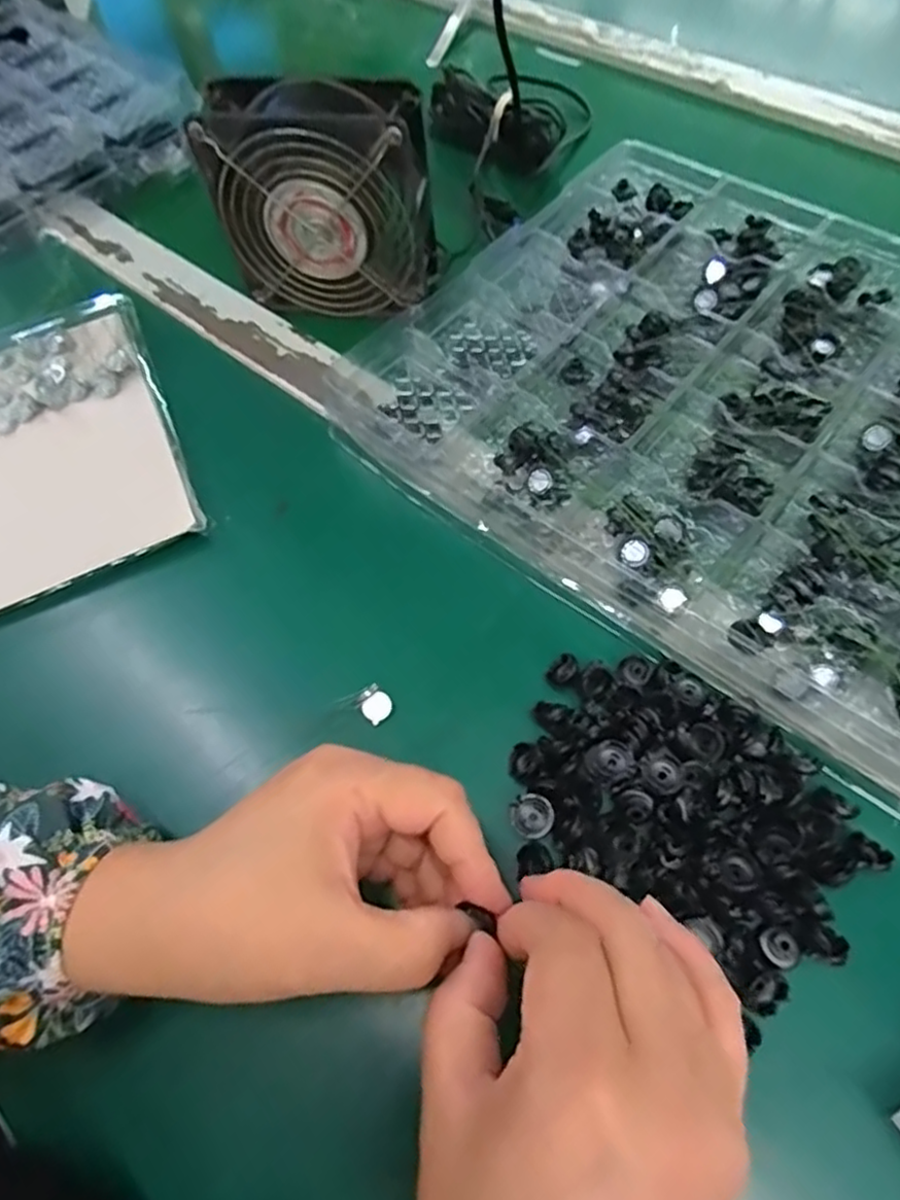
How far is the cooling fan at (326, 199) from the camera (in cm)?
38.5
